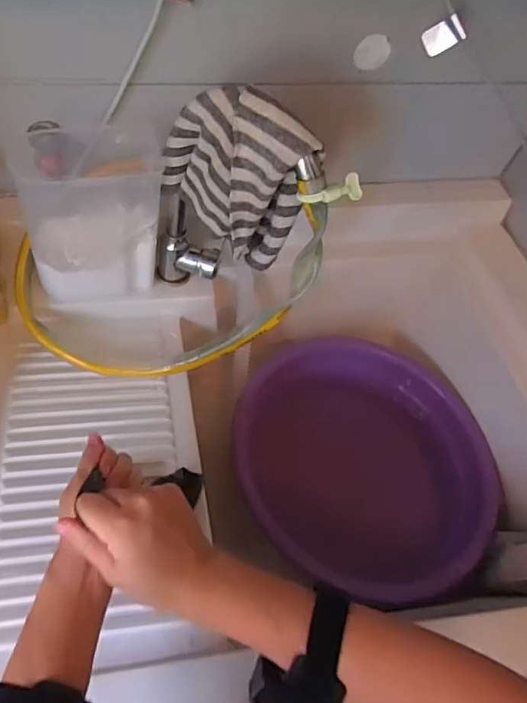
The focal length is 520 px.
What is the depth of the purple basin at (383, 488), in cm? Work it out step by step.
Edges: (235, 473), (499, 473)
Physical size ~ 34.7 cm
Apparent size = 499 - 235 = 264 px
Distance from the camera = focal length * physical size / apparent size = 520 * 34.7 / 264 = 68.3 cm
